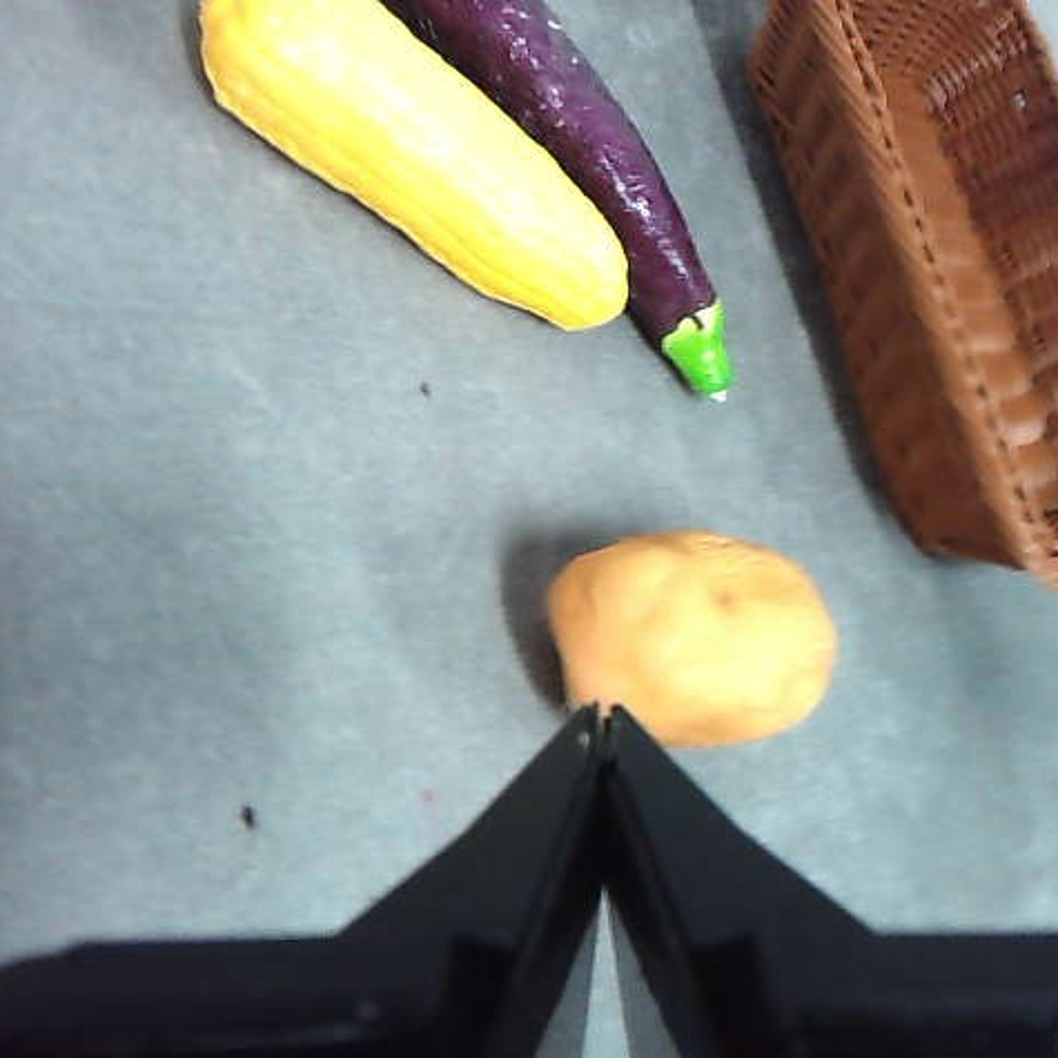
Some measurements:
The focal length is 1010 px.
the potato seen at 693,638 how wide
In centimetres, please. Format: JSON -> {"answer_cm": 5.5}
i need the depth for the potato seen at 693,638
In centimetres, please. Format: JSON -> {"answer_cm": 24.4}
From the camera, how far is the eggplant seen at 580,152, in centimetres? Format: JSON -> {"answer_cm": 31.0}
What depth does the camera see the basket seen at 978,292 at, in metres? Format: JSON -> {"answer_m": 0.514}
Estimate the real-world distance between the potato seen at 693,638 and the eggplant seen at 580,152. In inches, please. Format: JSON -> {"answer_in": 6.3}
